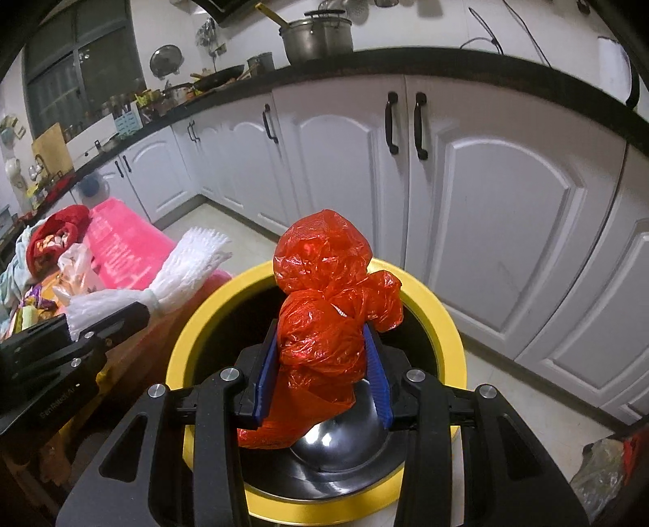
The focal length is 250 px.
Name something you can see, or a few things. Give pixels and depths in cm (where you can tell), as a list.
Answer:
- foam net (183, 272)
- open bin (446, 324): 19.3 cm
- clear bag (600, 478)
- crumpled red plastic bag (325, 300): 11.3 cm

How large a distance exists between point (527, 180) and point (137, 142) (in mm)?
1879

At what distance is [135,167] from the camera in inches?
46.84

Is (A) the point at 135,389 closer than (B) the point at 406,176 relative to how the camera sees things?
Yes

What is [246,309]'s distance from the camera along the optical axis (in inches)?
11.14

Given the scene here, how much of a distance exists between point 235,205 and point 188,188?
0.66 m

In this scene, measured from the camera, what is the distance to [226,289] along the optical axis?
0.27 m

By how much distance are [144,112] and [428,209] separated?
220.1 centimetres

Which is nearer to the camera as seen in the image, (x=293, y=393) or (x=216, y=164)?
(x=293, y=393)

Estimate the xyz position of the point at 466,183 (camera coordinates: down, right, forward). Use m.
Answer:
(-0.144, 0.252, 0.367)

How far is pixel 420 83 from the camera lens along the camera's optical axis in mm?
306

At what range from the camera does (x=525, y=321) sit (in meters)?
0.41

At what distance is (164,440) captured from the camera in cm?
4.6

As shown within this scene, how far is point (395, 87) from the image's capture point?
13.42 inches

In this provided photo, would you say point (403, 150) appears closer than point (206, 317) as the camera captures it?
No

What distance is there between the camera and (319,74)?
1.345 ft

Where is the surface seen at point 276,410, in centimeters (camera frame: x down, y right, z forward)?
(6.4, -2.0, 9.7)

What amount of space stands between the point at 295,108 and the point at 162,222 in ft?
4.83
